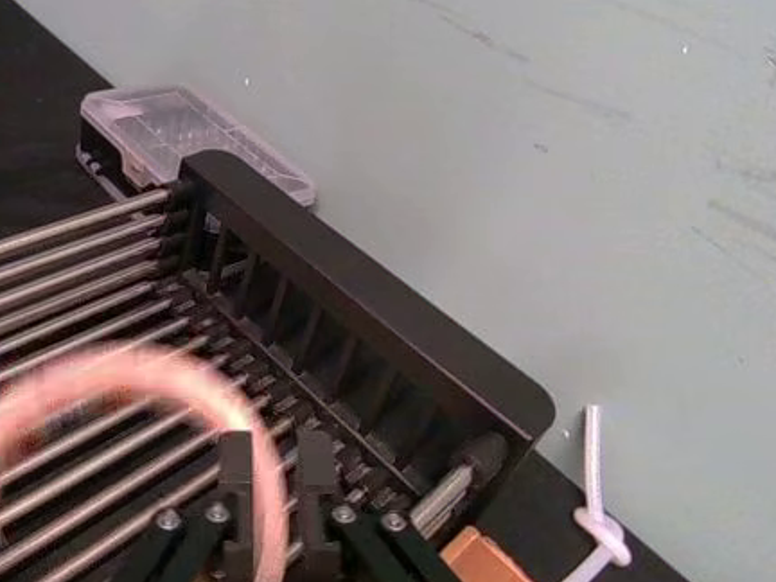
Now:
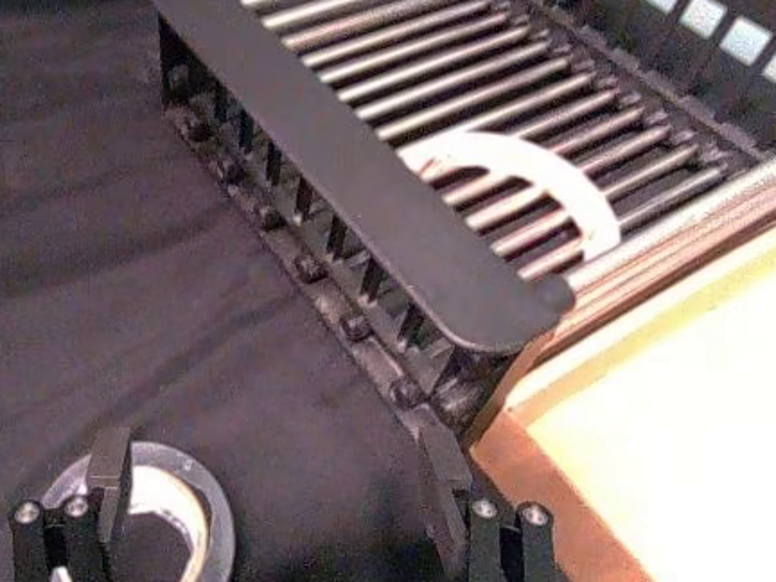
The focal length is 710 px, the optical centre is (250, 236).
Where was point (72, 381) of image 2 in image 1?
out of view
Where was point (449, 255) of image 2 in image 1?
out of view
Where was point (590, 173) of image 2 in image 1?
hidden
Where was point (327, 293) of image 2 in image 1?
out of view
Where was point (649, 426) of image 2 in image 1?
out of view
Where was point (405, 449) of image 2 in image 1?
out of view
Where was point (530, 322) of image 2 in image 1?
out of view
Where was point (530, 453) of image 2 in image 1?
out of view
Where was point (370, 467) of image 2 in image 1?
out of view
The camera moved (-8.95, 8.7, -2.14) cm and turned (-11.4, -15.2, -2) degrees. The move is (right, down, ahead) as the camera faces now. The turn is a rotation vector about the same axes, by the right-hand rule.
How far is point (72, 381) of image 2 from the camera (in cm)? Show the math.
In image 1: out of view, so can't triangulate
Depth ≈ 26.4 cm
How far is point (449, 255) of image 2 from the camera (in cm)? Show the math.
In image 1: out of view, so can't triangulate
Depth ≈ 19.6 cm
